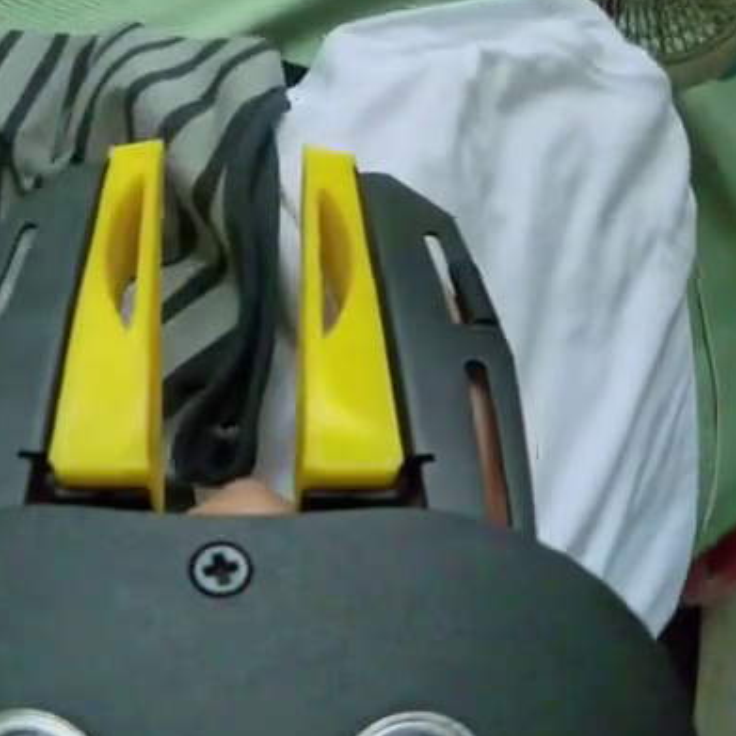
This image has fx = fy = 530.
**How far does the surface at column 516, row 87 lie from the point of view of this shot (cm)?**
19.3

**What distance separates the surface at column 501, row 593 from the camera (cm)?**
5.9

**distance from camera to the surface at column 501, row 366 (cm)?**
8.4

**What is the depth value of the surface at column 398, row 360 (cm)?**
8.0

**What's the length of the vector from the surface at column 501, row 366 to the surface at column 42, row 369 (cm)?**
6.8

